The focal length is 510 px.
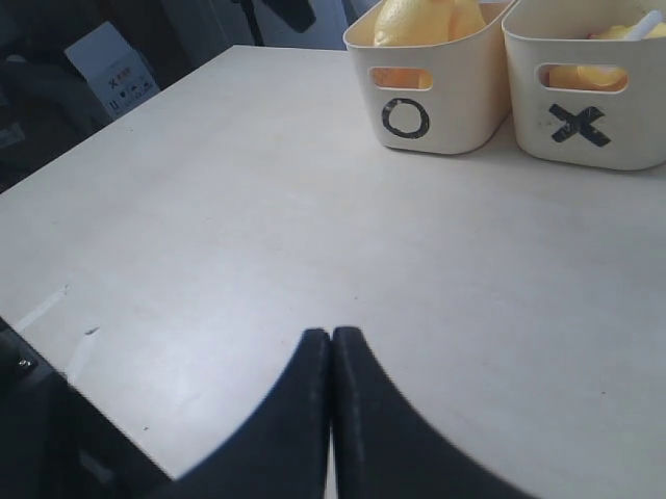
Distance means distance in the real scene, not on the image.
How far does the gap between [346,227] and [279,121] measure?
1.017 ft

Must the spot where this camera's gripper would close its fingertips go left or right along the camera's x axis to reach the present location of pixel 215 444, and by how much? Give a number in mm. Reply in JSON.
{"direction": "left", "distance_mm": 91}

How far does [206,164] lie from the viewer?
766 mm

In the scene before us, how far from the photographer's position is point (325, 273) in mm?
520

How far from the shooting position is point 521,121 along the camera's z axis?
0.547 metres

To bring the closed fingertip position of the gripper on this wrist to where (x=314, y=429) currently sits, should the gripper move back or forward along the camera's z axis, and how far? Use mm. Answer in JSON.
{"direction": "back", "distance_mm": 44}

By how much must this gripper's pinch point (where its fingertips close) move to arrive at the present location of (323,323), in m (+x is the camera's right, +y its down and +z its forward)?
(-0.007, 0.056, 0.352)

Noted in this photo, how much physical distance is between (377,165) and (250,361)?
11.70 inches

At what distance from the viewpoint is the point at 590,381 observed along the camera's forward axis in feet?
1.200

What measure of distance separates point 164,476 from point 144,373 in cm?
11.0

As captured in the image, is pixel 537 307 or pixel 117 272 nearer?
pixel 537 307

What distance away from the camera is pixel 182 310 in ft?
1.767

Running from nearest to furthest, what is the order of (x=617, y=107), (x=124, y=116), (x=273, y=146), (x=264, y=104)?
(x=617, y=107), (x=273, y=146), (x=264, y=104), (x=124, y=116)

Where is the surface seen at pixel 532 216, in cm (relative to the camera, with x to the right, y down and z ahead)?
(19.6, -1.2, 50.2)

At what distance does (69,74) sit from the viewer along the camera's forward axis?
1.644m

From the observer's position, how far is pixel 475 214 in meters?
0.527

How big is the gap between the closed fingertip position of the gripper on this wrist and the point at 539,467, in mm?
279

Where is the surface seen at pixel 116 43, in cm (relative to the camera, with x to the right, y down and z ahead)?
(-68.8, -59.5, 165.5)

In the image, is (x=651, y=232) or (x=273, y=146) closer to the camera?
(x=651, y=232)

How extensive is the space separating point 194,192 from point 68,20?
127.5 centimetres

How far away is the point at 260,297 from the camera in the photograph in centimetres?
52.0

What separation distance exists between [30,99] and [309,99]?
4.728ft

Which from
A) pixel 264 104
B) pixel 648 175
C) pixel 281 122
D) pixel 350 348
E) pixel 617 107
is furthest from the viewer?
pixel 264 104

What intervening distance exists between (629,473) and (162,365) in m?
0.382

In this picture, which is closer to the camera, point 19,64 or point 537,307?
point 537,307

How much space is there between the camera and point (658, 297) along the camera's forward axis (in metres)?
0.400

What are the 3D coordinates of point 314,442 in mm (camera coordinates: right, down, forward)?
(-2, 30, 72)
